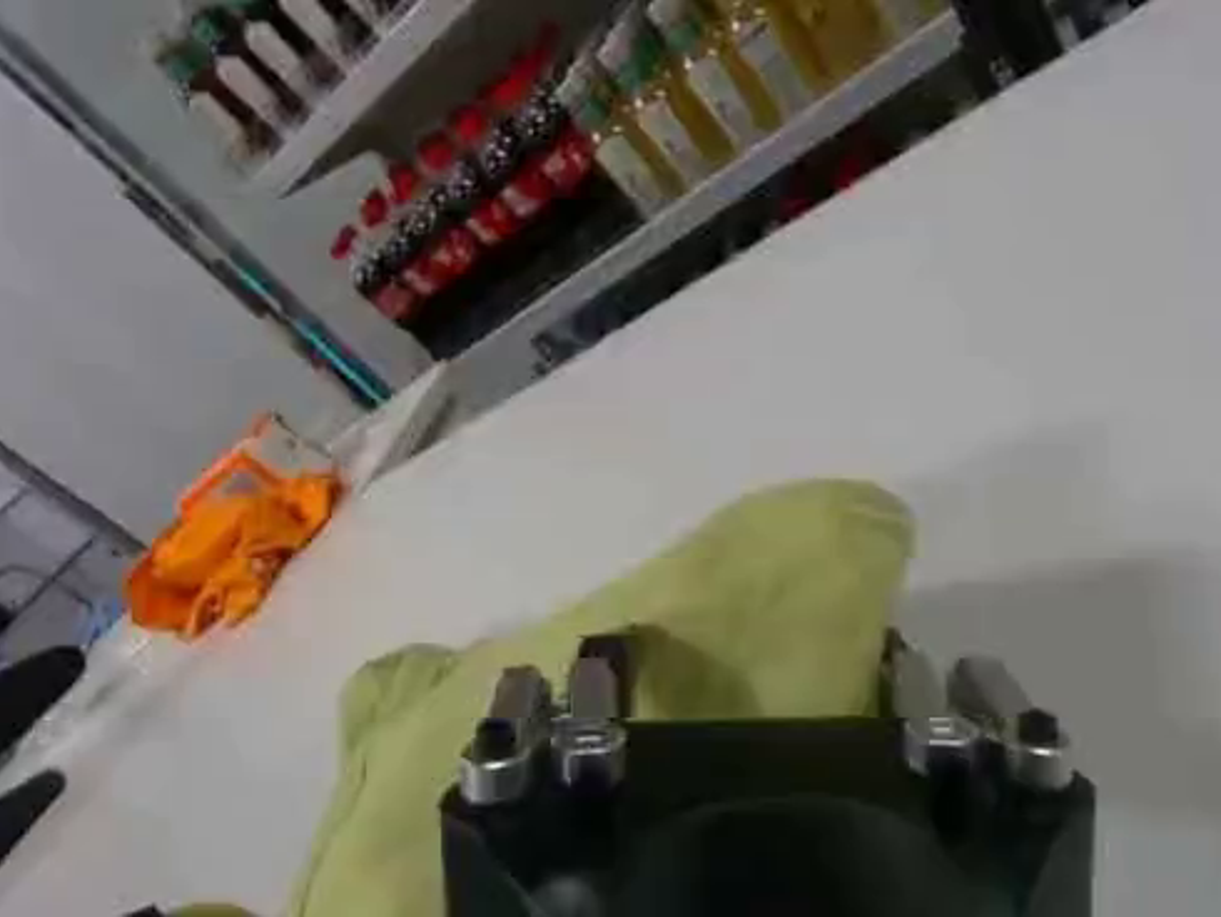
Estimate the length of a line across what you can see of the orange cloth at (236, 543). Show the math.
Physical span ≈ 20.9 cm
Endpoints: (154, 626), (304, 476)
Apparent span = √((304 − 154)² + (626 − 476)²) = 212 px
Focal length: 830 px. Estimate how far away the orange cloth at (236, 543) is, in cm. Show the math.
Depth = focal length × physical span / apparent span = 830 × 20.9 / 212 = 81.8 cm
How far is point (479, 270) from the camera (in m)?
1.159
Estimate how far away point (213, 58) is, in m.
1.068
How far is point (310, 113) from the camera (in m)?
1.088
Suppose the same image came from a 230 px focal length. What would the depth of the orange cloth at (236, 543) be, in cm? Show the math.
Depth = focal length × physical span / apparent span = 230 × 20.9 / 212 = 22.7 cm
